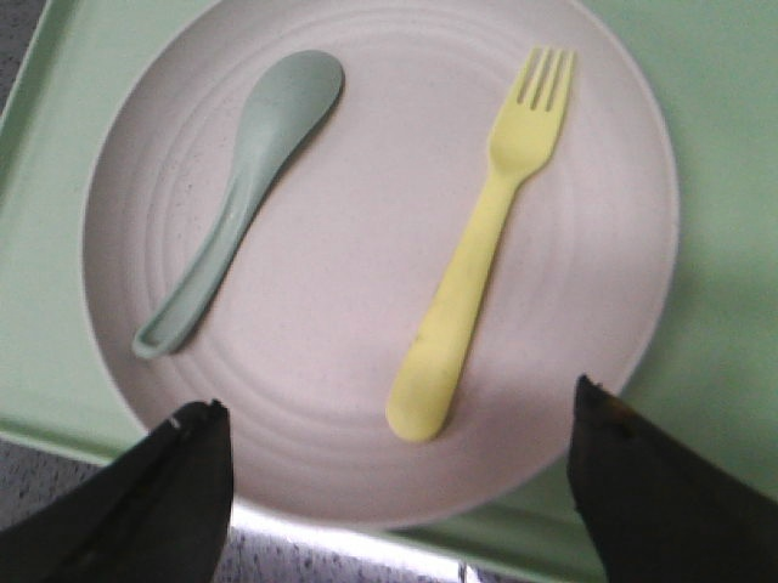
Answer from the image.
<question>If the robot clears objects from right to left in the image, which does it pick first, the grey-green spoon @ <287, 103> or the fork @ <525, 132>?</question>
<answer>the fork</answer>
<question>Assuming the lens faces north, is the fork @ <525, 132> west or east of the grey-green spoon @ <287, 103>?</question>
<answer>east</answer>
